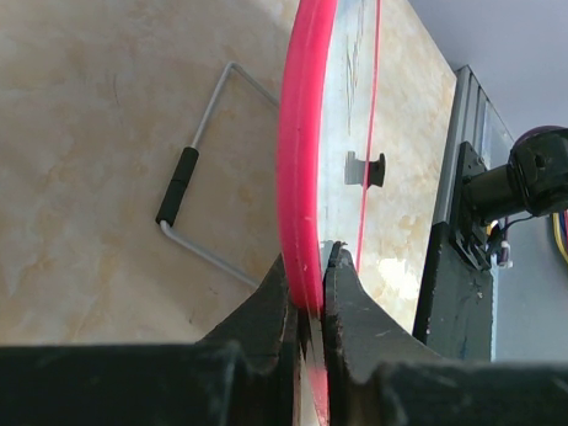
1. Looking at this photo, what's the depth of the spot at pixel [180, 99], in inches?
11.9 in from the camera.
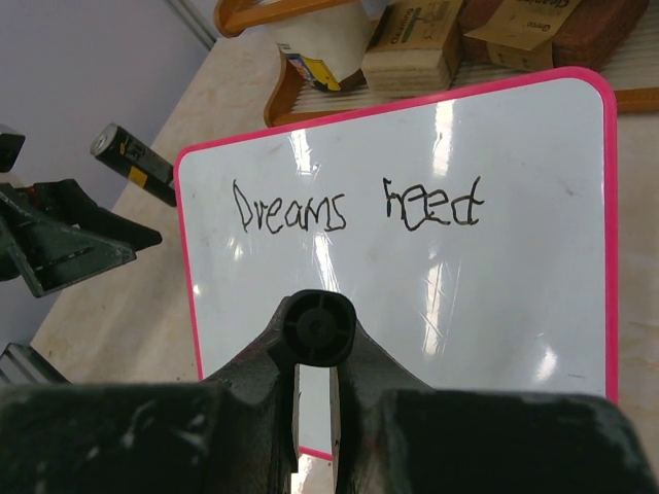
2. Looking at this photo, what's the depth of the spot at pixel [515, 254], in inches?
9.7 in from the camera.
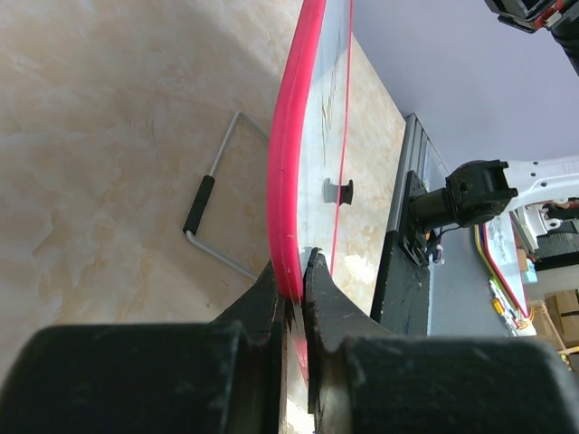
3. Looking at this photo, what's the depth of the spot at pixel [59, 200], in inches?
7.9 in from the camera.
